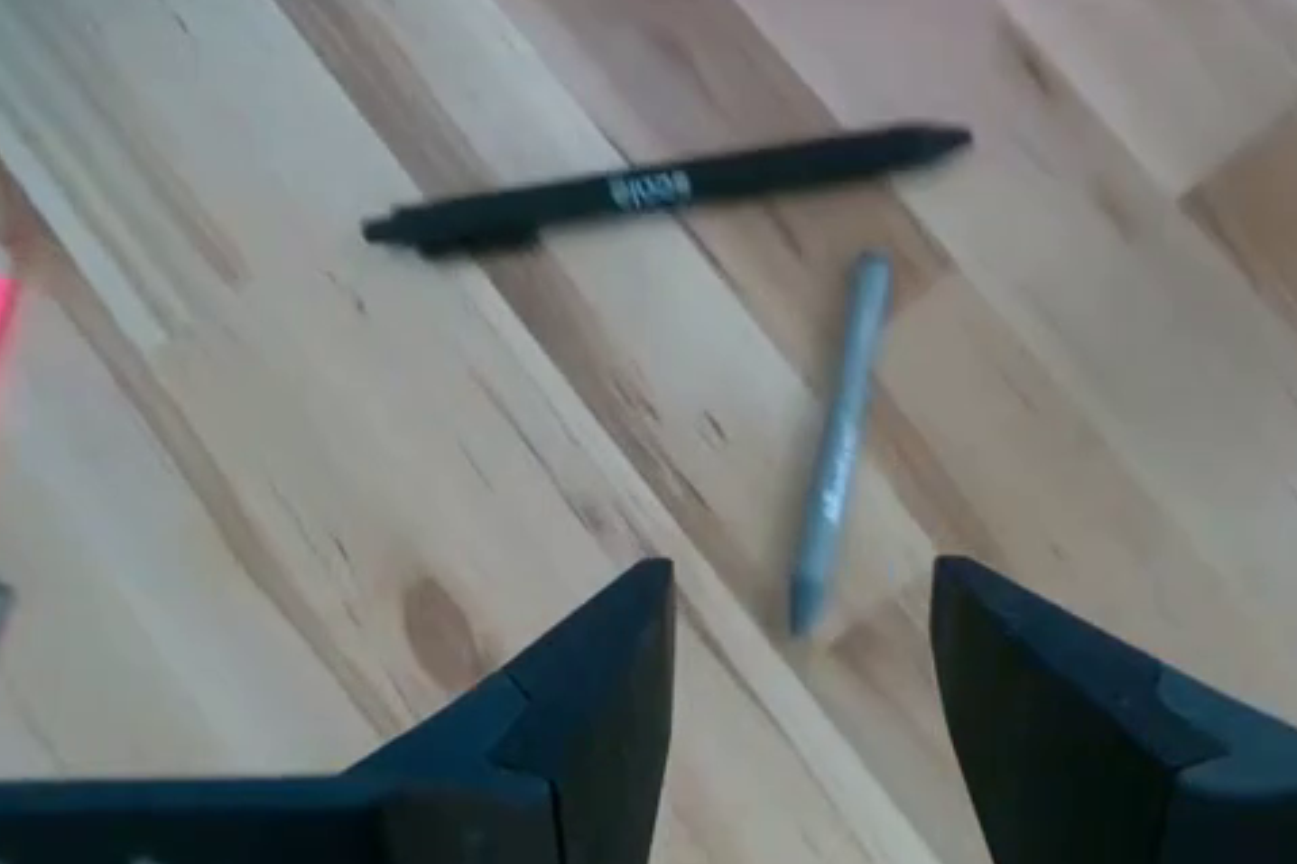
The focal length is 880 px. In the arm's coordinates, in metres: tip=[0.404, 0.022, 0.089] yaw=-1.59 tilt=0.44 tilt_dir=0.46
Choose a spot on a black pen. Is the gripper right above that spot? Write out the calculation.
Black pen: at (664, 182)
Going straight down, the gripper lands at: (867, 535)
Error right in the image: about -0.045 m
Error up in the image: about 0.081 m
Image right, in the arm's axes = (cos(yaw), sin(yaw)) = (cos(-1.59), sin(-1.59)) = (-0.019, -1.000)
Image up, in the arm's axes = (-sin(yaw), cos(yaw)) = (1.000, -0.019)
Move = error right * image right + error up * image up = -0.045 * (-0.019, -1.000) + 0.081 * (1.000, -0.019) = (0.082, 0.043) m
New position = tip + move = (0.404, 0.022) + (0.082, 0.043) = (0.486, 0.065) m
Distance to move = sqrt(0.082^2 + 0.043^2) = 0.093 m
Lined up (within 0.02 m)? 0.093 >= 0.02, so no
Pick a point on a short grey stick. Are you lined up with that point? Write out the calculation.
Short grey stick: at (829, 442)
Going straight down, the gripper lands at: (867, 535)
Error right in the image: about -0.007 m
Error up in the image: about 0.021 m
Image right, in the arm's axes = (cos(yaw), sin(yaw)) = (cos(-1.59), sin(-1.59)) = (-0.019, -1.000)
Image up, in the arm's axes = (-sin(yaw), cos(yaw)) = (1.000, -0.019)
Move = error right * image right + error up * image up = -0.007 * (-0.019, -1.000) + 0.021 * (1.000, -0.019) = (0.021, 0.007) m
New position = tip + move = (0.404, 0.022) + (0.021, 0.007) = (0.425, 0.029) m
Distance to move = sqrt(0.021^2 + 0.007^2) = 0.022 m
Lined up (within 0.02 m)? 0.022 >= 0.02, so no
